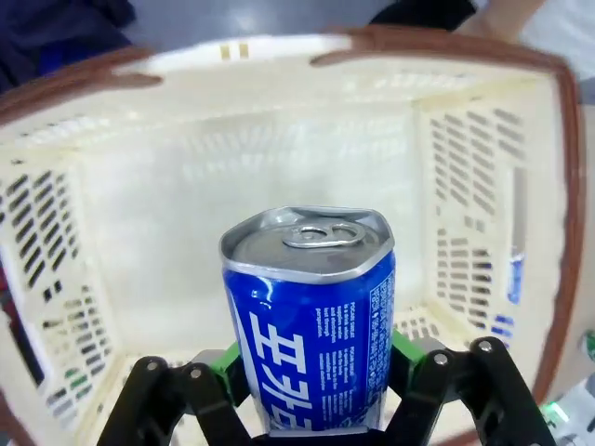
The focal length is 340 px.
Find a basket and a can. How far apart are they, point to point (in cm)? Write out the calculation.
Basket: pixel (135, 158), depth ≈ 30.1 cm
Can: pixel (309, 269), depth ≈ 9.0 cm
Gap across the image ≈ 18.2 cm
Depth gap = 30.1 - 9.0 = 21.1 cm
Straight-line distance = √(gap across the image² + depth gap²) = √(18.2² + 21.1²) = 27.9 cm
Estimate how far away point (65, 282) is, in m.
0.25
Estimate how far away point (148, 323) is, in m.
0.34
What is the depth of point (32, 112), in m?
0.11
